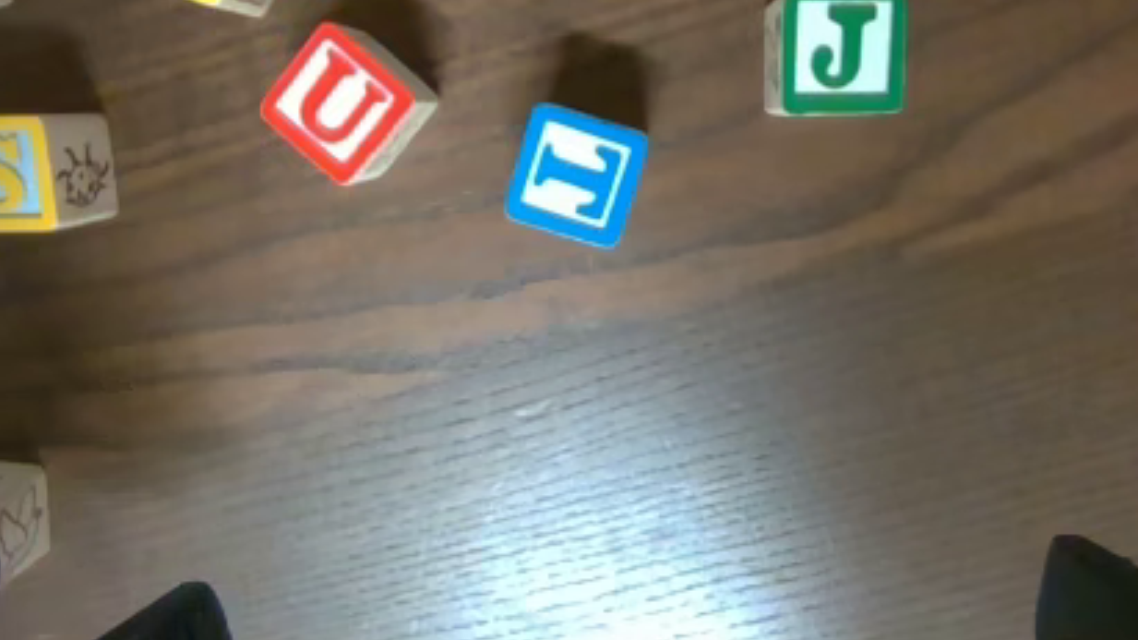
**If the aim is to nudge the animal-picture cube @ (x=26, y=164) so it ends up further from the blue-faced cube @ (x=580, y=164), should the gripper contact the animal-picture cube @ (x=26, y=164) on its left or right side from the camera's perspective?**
Right

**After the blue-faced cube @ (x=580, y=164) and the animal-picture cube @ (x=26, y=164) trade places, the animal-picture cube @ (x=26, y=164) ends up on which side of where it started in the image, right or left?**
Right

